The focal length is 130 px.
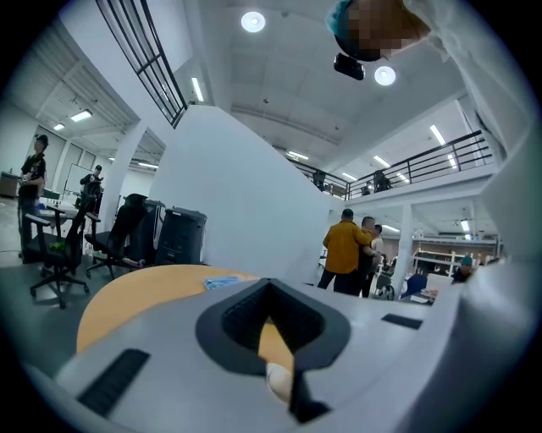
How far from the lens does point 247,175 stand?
2.257 m

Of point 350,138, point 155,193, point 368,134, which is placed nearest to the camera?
point 155,193

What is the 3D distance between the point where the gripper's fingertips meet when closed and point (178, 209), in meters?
1.946

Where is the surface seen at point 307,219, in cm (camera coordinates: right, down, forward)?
(72.2, 6.2, 245.7)

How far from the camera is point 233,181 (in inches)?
86.68

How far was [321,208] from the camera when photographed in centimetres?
254.5

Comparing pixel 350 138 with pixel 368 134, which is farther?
pixel 350 138

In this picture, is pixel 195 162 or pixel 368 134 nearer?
pixel 195 162

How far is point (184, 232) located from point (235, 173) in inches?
51.98

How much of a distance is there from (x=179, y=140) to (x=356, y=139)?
519.9 centimetres

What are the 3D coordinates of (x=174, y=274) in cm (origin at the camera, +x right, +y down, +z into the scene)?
(-50.4, 30.3, 53.6)

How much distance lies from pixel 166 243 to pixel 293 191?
2282 millimetres

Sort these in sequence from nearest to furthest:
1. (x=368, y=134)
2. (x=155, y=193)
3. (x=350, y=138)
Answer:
(x=155, y=193) → (x=368, y=134) → (x=350, y=138)

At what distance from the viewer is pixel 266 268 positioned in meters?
2.243

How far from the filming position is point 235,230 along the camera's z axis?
7.129ft

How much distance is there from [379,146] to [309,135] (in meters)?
2.768

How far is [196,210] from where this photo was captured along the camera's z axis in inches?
81.05

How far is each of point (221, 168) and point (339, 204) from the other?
3.964 meters

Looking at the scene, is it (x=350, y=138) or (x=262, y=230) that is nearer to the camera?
(x=262, y=230)

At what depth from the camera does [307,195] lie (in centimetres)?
249.0

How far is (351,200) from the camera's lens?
390.6 cm

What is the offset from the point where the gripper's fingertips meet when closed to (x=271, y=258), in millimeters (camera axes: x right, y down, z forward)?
(-3, 719, 2162)

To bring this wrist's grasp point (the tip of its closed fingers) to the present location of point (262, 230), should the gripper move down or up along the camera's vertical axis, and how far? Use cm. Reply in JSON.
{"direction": "down", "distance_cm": 20.0}

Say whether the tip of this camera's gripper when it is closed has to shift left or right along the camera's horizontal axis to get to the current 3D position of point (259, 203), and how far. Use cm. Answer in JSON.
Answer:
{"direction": "left", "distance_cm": 21.7}

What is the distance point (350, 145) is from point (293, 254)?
14.735ft

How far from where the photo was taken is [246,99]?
11.562 feet

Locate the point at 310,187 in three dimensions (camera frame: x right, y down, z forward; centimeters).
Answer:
(80.2, -59.6, 251.5)
